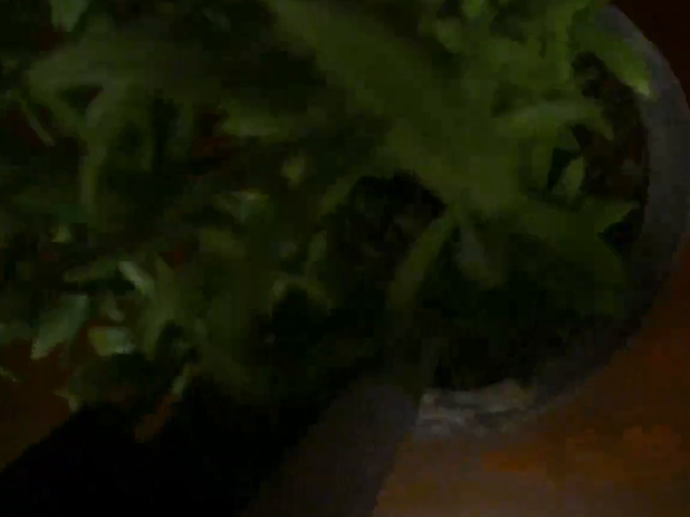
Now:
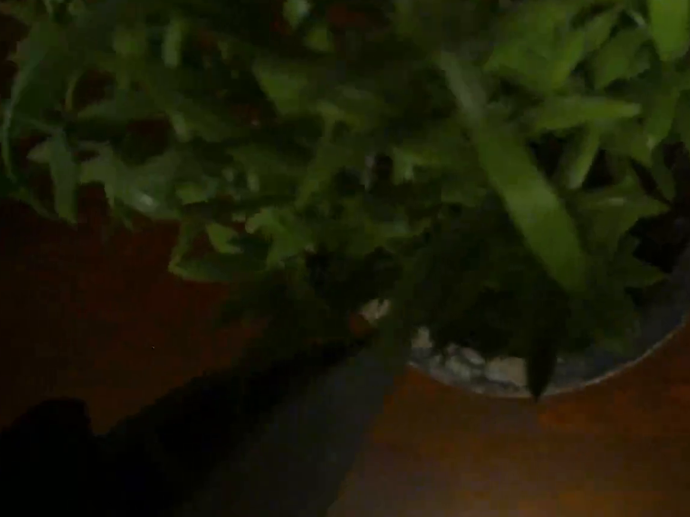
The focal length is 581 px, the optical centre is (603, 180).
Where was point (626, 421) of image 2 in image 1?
[584, 466]
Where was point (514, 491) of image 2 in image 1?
out of view
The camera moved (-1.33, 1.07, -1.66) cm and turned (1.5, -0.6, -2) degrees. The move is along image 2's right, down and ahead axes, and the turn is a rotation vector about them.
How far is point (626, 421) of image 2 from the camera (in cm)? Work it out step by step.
In image 1: (584, 466)
Lens distortion: too large to triangulate
Depth ~ 17.1 cm
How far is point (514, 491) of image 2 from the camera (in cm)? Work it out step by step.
In image 1: out of view, so can't triangulate
Depth ~ 17.1 cm
